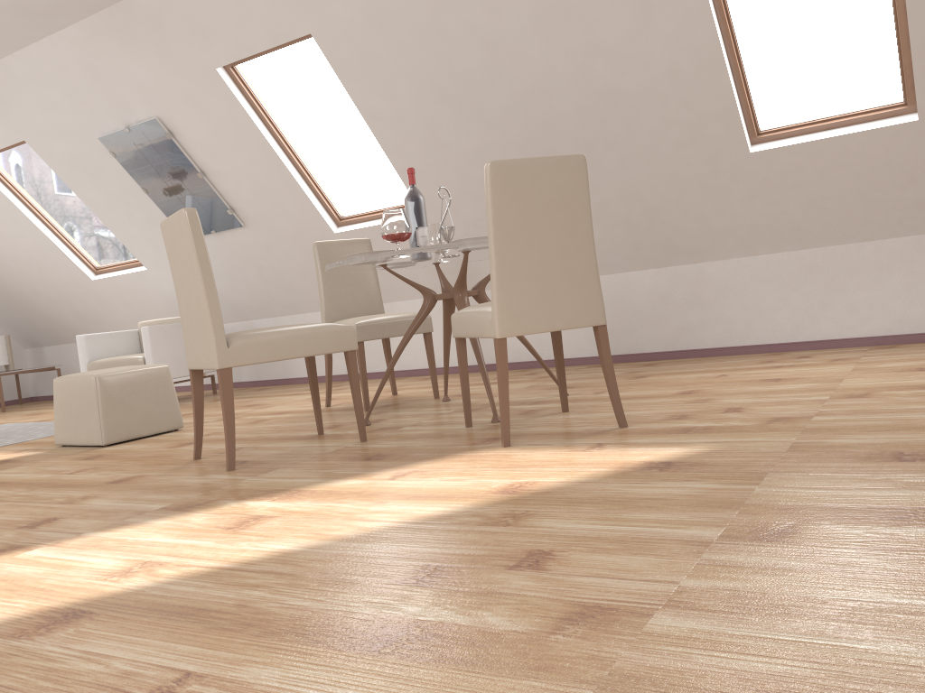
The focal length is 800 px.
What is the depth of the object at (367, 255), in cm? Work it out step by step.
Edges: (343, 258), (397, 254)
Physical size ≈ 24.2 cm
Apparent size = √((397 − 343)² + (258 − 254)²) = 54 px
Distance = focal length × physical size / apparent size = 800 × 24.2 / 54 = 358.5 cm
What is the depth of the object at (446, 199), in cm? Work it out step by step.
Edges: (445, 186), (446, 243)
Physical size ≈ 27.1 cm
Apparent size = √((446 − 445)² + (243 − 186)²) = 57 px
Distance = focal length × physical size / apparent size = 800 × 27.1 / 57 = 380.4 cm
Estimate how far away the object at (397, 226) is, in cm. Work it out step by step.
Edges: (398, 208), (398, 249)
Physical size ≈ 17.7 cm
Apparent size = 249 − 208 = 41 px
Distance = focal length × physical size / apparent size = 800 × 17.7 / 41 = 345.4 cm
